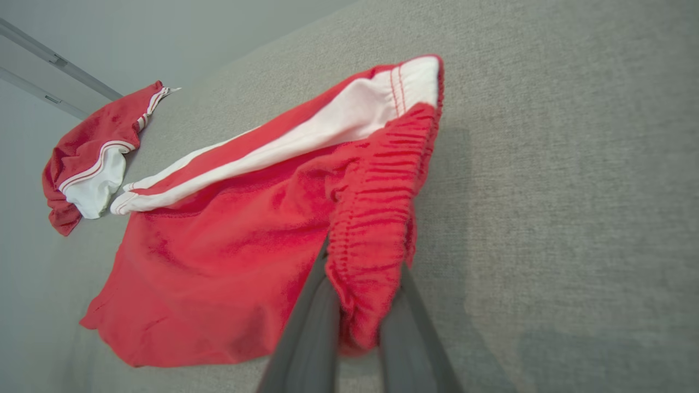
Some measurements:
Of pixel [118, 119] and pixel [199, 188], the one farther from the camera is pixel [118, 119].
Of pixel [114, 376] and pixel [179, 20], the one farther from the camera is pixel [179, 20].
Of pixel [176, 123] and pixel [108, 117], the one farther from the camera is pixel [108, 117].
